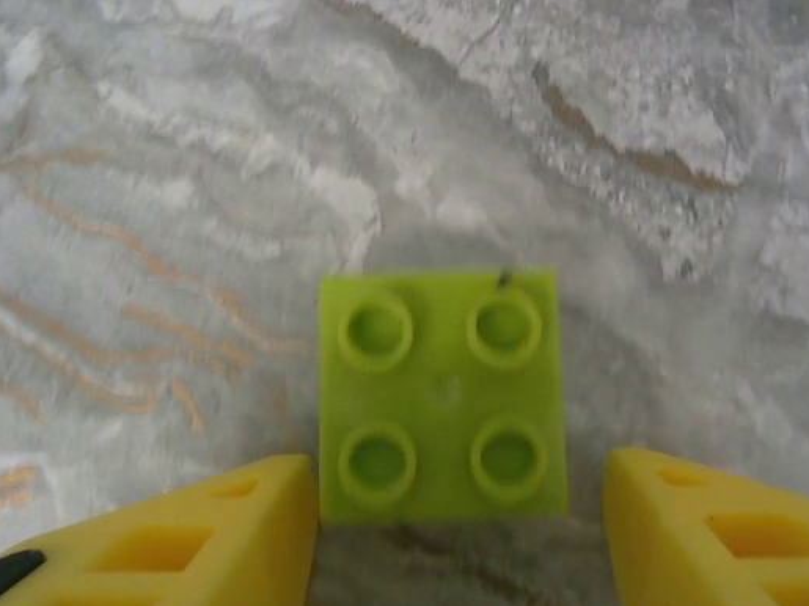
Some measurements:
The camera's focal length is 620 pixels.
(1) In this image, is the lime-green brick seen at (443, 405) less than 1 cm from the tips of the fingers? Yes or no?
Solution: No.
